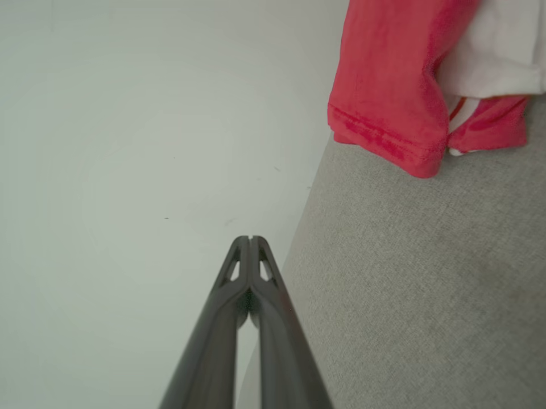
[request] The surface at <223, 212> vs the surface at <141, 138>: is the first one farther from the camera?
[reply] yes
[request] How far does the camera sit from the surface at <64, 339> in centimeters?
[reply] Around 46.0 cm.
[request] How far would I have to move to get from the surface at <466, 370> to the surface at <223, 212> in a straight line in centimeters?
[reply] That's roughly 35.3 cm.
[request] Tell me the distance from the viewpoint to the surface at <129, 84>. Answer in centimeters.
[reply] About 35.8 cm from the camera.
